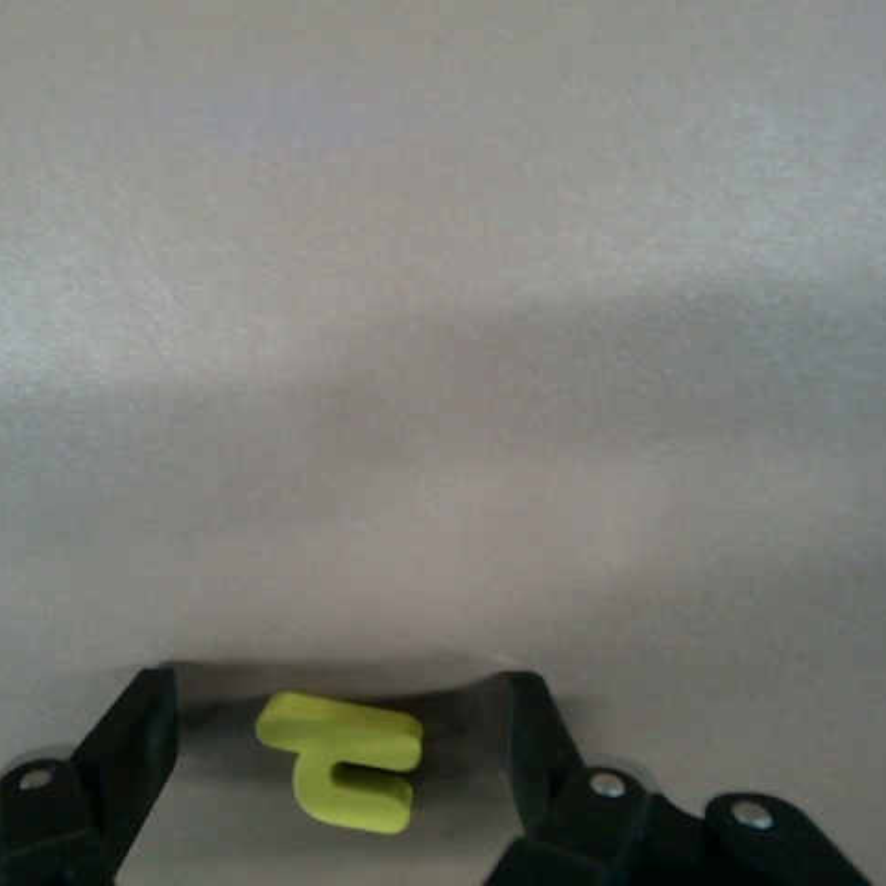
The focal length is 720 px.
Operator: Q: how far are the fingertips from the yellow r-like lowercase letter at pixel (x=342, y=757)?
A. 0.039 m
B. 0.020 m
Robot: B
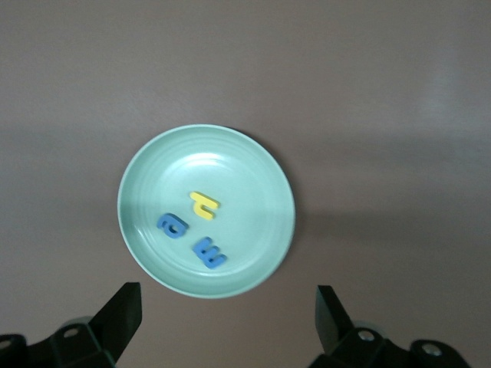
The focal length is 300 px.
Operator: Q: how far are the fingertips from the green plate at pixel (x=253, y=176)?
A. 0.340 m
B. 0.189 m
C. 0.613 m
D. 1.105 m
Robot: B
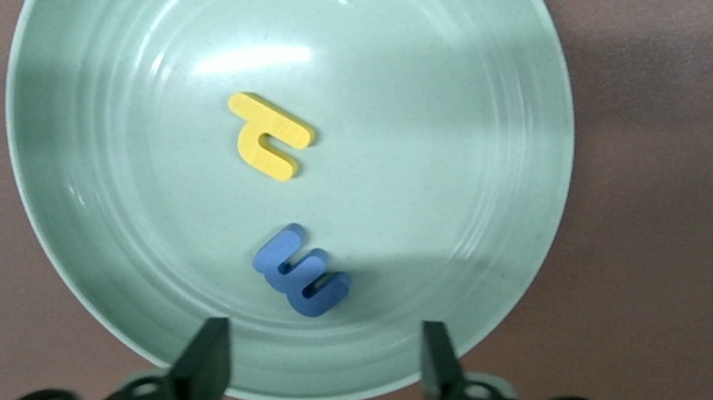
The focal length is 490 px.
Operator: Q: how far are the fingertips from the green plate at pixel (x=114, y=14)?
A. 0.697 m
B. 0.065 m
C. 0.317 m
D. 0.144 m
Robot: D
